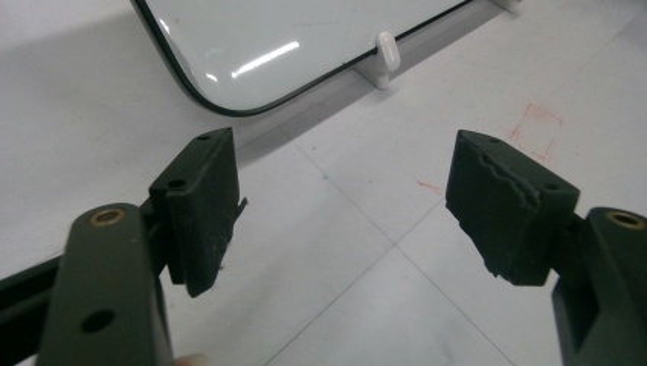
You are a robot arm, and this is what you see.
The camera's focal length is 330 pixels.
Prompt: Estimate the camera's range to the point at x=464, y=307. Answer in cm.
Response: Roughly 14.9 centimeters from the viewpoint.

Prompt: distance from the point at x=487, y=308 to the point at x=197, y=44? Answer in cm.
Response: Best guess: 17.3 centimeters.

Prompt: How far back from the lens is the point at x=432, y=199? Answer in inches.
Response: Around 7.0 inches.

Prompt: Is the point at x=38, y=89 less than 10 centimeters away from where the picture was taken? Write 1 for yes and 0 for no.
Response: 0

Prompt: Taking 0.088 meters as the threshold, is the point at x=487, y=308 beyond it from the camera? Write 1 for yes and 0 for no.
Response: 1

